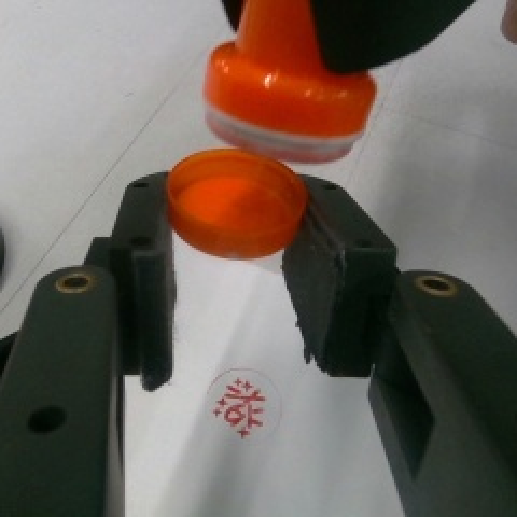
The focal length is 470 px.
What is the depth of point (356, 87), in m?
0.065
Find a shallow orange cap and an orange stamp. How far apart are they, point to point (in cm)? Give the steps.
Shallow orange cap: pixel (238, 201), depth ≈ 8.4 cm
Orange stamp: pixel (289, 87), depth ≈ 6.5 cm
Difference across the image ≈ 1.5 cm
Depth difference = 8.4 − 6.5 = 1.9 cm
Total distance = √(difference across the image² + depth difference²) = √(1.5² + 1.9²) = 2.4 cm
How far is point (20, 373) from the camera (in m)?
0.055
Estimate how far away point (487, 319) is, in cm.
6.5
